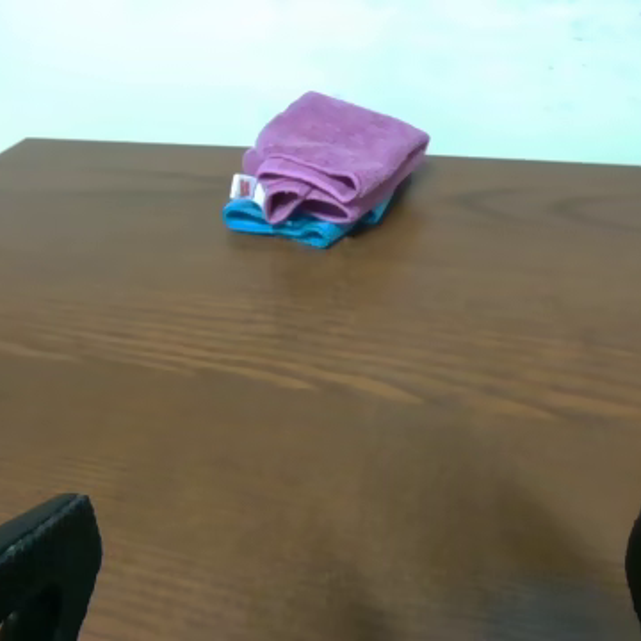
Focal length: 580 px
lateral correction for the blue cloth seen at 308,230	Left.
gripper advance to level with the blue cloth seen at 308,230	37.7 centimeters.
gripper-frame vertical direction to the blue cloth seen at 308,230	Down.
